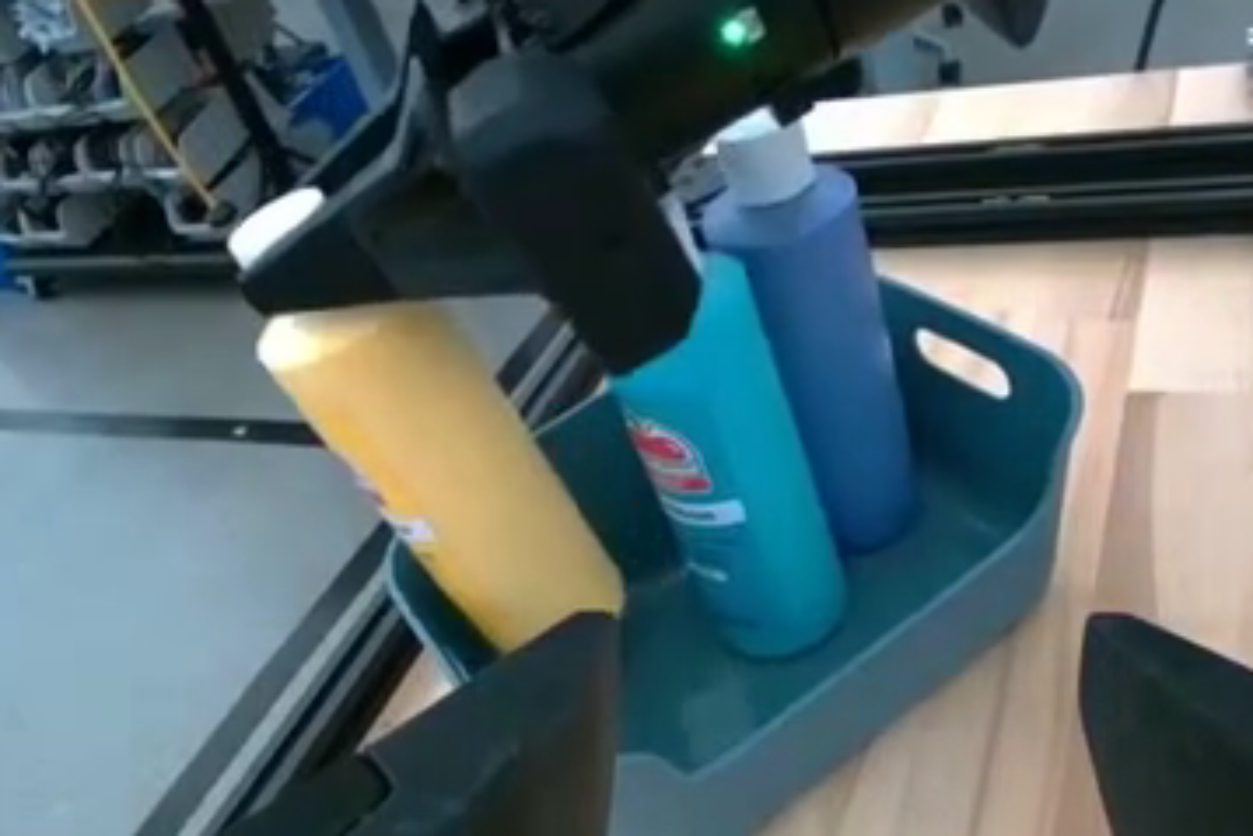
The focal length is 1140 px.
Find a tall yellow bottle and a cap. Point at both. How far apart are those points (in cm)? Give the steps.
Tall yellow bottle: at (449, 466), depth: about 32.2 cm
Cap: at (271, 225), depth: about 28.8 cm
Offset across the image: about 7.1 cm
Depth offset = 32.2 - 28.8 = 3.4 cm
Distance = sqrt(offset across the image^2 + depth offset^2) = sqrt(7.1^2 + 3.4^2) = 7.9 cm
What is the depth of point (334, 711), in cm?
41.0
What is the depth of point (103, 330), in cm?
288.5
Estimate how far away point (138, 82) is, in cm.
245.1
